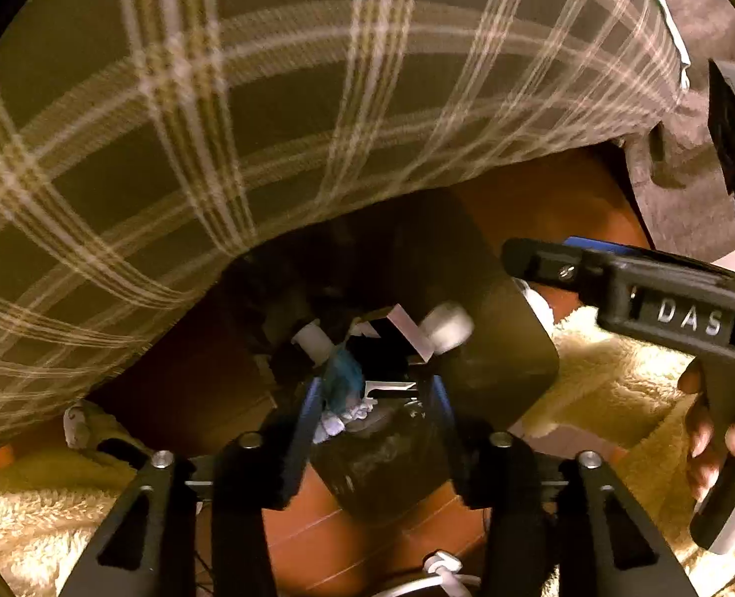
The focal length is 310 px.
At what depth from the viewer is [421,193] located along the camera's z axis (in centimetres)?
23.4

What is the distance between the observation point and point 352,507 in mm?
156

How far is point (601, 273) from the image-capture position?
8.3 centimetres

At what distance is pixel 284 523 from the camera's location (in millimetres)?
353

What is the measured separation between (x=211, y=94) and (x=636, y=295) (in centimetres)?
11.1

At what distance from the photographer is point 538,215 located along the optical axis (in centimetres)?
58.8

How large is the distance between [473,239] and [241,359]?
32.2cm

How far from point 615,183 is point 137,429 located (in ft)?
4.652

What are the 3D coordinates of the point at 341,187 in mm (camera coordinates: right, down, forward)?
(-10, -43, 114)

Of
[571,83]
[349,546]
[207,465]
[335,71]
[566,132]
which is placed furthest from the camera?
[349,546]

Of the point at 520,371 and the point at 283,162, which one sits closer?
the point at 283,162

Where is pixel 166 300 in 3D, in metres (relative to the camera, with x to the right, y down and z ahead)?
(-0.089, 0.000, 0.115)

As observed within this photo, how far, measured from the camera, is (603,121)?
0.635 feet

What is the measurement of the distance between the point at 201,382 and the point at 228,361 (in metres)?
0.051

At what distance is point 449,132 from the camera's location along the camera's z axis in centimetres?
10.7

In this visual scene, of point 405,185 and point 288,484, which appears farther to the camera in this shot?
point 405,185

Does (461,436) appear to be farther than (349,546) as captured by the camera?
No

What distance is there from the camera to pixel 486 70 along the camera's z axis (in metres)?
0.072

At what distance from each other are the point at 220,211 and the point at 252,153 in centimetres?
2.4

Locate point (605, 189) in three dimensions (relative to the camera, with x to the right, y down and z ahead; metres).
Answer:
(0.759, -0.358, 0.728)

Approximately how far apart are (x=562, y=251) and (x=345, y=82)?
0.101 metres

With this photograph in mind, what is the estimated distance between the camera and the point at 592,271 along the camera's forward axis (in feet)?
0.292

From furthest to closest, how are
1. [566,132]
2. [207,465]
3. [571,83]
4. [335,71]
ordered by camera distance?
1. [566,132]
2. [571,83]
3. [207,465]
4. [335,71]
